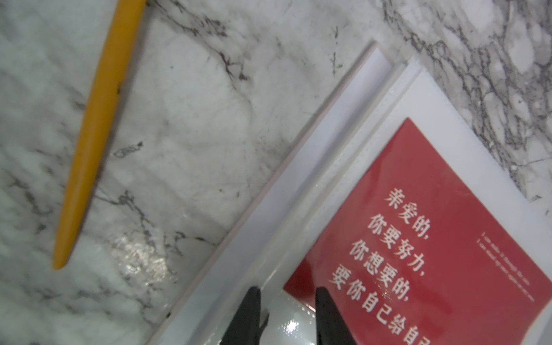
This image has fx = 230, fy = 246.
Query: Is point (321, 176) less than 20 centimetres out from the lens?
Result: Yes
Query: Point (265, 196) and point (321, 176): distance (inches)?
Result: 1.0 inches
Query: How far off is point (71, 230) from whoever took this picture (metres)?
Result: 0.083 metres
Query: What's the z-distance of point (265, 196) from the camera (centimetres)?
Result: 9.9 centimetres
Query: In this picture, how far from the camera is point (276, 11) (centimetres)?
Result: 9.7 centimetres
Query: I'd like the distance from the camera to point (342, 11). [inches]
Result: 4.1 inches
